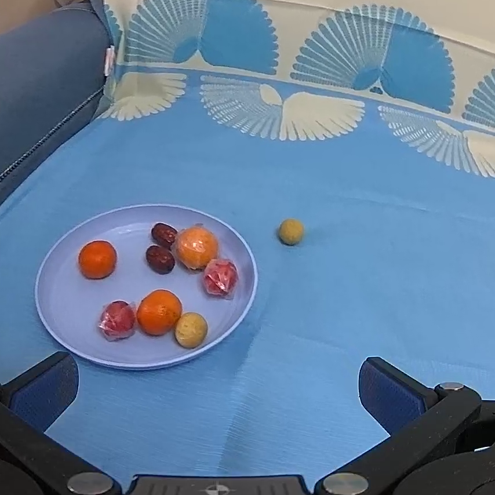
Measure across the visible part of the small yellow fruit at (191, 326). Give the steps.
Physical size ~ 2.9 cm
Edge pixels: (184, 347), (197, 313)
Size in pixels = sqrt((197 - 184)**2 + (347 - 313)**2) = 36 px
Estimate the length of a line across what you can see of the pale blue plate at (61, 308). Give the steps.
Physical size ~ 19.6 cm
Edge pixels: (34, 289), (257, 284)
Size in pixels = sqrt((257 - 34)**2 + (289 - 284)**2) = 223 px
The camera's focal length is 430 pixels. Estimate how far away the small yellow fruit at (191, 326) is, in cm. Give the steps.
Distance from the camera = focal length * physical size / size in pixels = 430 * 2.9 / 36 = 34.6 cm
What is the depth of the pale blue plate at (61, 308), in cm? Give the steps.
Distance from the camera = focal length * physical size / size in pixels = 430 * 19.6 / 223 = 37.8 cm
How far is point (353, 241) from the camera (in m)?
0.438
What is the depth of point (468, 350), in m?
0.330
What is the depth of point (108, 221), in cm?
43.1
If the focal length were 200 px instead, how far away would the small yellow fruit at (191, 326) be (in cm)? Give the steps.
Distance from the camera = focal length * physical size / size in pixels = 200 * 2.9 / 36 = 16.1 cm
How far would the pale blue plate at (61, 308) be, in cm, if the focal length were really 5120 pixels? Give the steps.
Distance from the camera = focal length * physical size / size in pixels = 5120 * 19.6 / 223 = 450.0 cm
